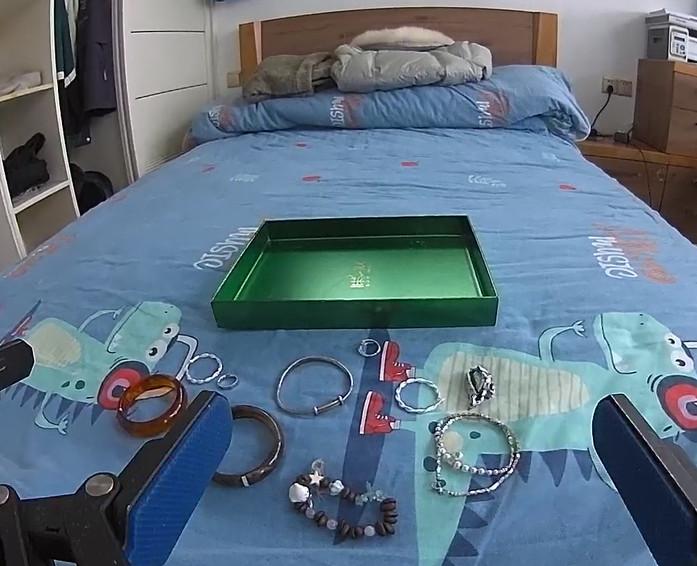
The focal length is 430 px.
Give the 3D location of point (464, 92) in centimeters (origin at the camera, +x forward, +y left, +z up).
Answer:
(142.8, -41.4, 71.1)

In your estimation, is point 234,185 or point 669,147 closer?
point 234,185

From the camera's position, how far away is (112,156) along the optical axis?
163.7 centimetres

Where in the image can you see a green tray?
(238, 295)

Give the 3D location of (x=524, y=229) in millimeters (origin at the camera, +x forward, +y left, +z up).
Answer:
(630, -278, 85)

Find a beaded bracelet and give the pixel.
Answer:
(345, 502)

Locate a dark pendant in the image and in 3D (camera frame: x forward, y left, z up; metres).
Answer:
(480, 385), at (0.348, -0.112, -0.089)

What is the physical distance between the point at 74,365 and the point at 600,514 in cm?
54.4

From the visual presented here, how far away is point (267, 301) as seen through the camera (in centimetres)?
43.4

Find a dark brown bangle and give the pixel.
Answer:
[251,444]

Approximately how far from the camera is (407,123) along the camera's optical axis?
1.465m

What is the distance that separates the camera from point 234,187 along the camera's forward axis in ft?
3.093

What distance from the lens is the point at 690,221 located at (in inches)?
59.20

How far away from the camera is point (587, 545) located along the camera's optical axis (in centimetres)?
21.2

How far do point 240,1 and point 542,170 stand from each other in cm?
187.7

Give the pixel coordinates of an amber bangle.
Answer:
[152, 405]

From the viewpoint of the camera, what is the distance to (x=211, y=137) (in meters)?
1.612

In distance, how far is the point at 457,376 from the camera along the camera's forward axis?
1.207 feet

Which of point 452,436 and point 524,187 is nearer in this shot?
point 452,436

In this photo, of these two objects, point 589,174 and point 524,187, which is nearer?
point 524,187

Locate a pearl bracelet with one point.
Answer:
(475,453)

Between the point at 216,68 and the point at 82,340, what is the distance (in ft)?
6.830

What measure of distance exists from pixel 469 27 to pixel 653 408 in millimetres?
1912
